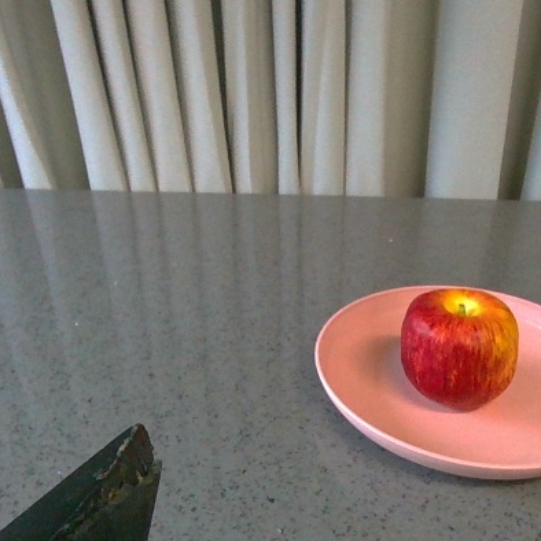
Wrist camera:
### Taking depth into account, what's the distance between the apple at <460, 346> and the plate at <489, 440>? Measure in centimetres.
About 6.0 centimetres apart.

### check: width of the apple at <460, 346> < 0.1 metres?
yes

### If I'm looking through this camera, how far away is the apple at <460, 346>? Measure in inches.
About 11.8 inches from the camera.

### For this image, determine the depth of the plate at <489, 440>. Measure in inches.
Around 12.4 inches.

